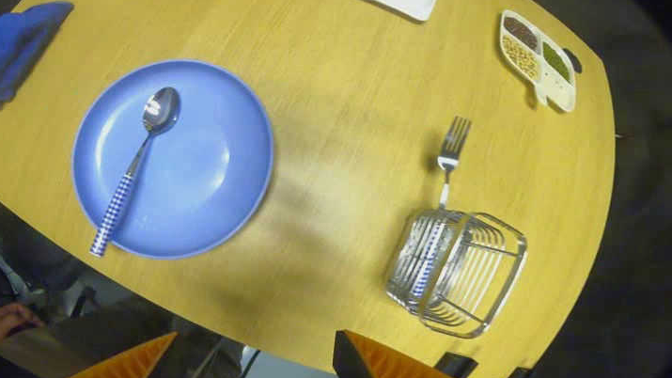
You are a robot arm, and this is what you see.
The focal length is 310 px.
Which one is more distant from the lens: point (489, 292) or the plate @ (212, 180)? point (489, 292)
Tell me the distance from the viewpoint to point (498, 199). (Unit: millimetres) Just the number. 326
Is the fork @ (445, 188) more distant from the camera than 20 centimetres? Yes.
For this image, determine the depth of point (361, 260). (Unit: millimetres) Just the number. 289
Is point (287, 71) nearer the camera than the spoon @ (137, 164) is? No.
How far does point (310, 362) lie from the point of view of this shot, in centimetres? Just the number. 26.7
